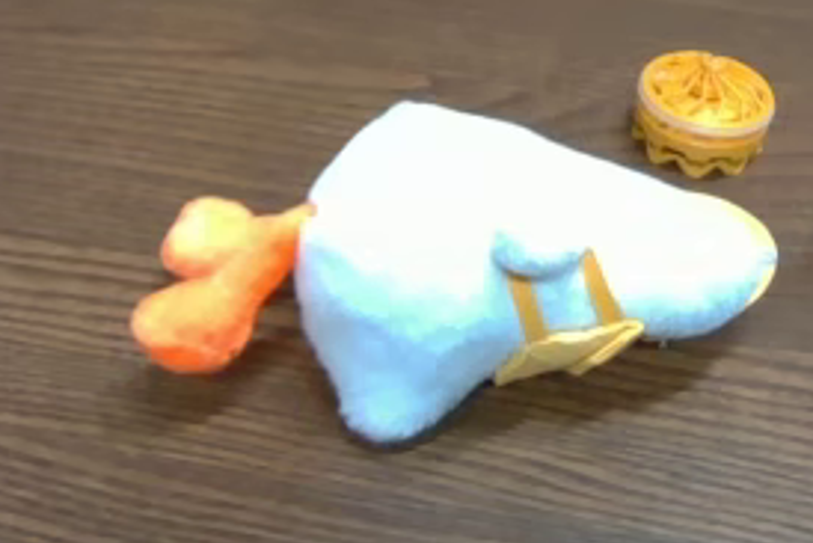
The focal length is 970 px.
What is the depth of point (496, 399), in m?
0.28
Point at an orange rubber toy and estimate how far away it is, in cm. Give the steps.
Location: (229, 247)
Opposite edges: (179, 372), (246, 211)
Size in pixels = √((246 − 179)² + (372 − 211)²) = 174 px
Actual size ≈ 4.8 cm
Depth = focal length × actual size ÷ size in pixels = 970 × 4.8 ÷ 174 = 26.8 cm
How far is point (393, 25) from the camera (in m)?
0.42
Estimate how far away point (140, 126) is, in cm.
35.7
